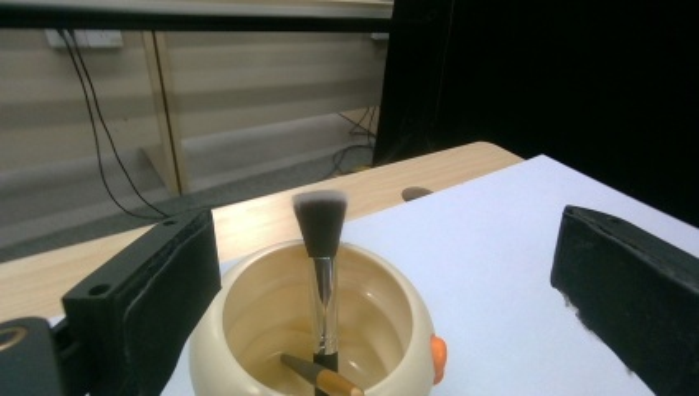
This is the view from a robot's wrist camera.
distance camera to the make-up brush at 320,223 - 0.161m.
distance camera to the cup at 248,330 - 0.172m.
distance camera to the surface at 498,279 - 0.317m.
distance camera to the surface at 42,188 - 1.175m.
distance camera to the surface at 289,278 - 0.186m.
